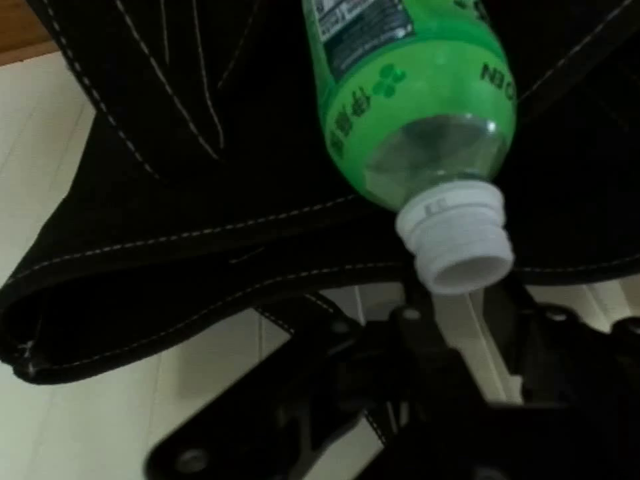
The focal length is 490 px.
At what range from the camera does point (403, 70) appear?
5.24 inches

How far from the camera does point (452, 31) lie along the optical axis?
13.4 cm

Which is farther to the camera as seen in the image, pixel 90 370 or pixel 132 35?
pixel 90 370

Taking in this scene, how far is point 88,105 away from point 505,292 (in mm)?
732

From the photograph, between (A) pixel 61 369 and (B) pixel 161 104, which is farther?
(A) pixel 61 369

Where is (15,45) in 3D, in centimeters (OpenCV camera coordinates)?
(-52.0, -33.4, 89.7)

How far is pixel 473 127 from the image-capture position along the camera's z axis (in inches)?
5.32

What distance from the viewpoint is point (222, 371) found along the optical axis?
38.3cm

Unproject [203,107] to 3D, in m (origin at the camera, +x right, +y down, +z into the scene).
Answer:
(-0.048, -0.055, 0.207)

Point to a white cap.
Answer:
(462, 236)

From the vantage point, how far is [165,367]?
1.307 feet

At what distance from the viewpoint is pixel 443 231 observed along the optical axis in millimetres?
129

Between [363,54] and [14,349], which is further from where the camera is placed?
[14,349]

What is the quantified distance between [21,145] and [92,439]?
484 millimetres

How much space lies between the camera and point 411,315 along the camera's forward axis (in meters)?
0.125

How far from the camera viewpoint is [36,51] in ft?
2.924

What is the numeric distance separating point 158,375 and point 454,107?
13.34 inches

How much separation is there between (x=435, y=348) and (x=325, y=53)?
0.321 feet
